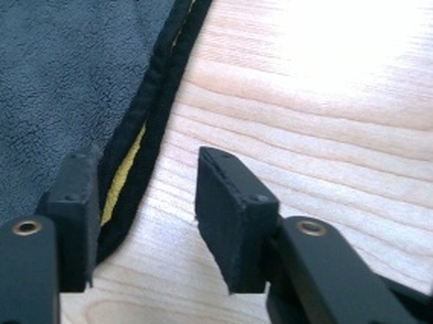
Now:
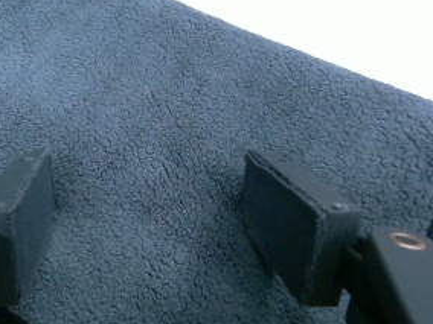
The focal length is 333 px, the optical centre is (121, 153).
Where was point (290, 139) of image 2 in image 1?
[103, 50]
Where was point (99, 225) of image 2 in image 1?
out of view
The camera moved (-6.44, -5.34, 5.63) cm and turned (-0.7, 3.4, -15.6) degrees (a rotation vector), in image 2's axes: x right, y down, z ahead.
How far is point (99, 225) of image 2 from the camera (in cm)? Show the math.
In image 1: out of view, so can't triangulate
Estimated depth ≈ 9.2 cm
